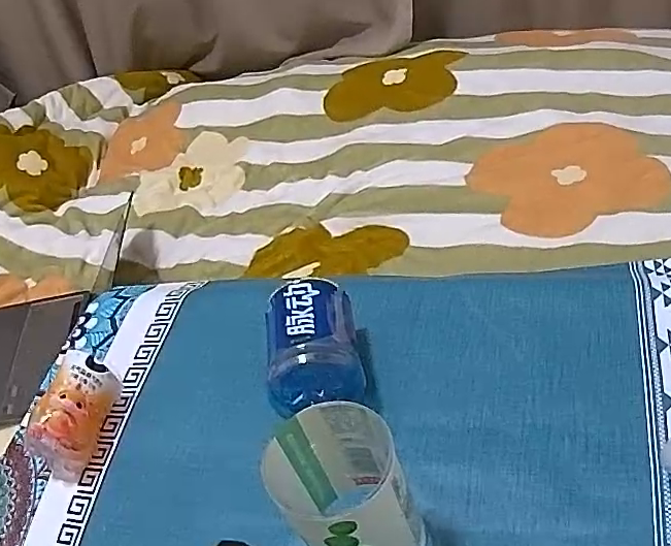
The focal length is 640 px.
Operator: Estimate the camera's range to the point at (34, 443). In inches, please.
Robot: That's 17.4 in.
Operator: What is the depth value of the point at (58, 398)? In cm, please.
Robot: Looks like 45.7 cm.
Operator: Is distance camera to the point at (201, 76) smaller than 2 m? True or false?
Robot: true
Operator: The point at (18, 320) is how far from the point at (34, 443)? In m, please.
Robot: Somewhere around 0.660 m.
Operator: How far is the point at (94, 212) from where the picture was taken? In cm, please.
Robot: The camera is 120.8 cm from the point at (94, 212).
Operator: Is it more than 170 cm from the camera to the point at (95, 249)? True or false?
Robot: false
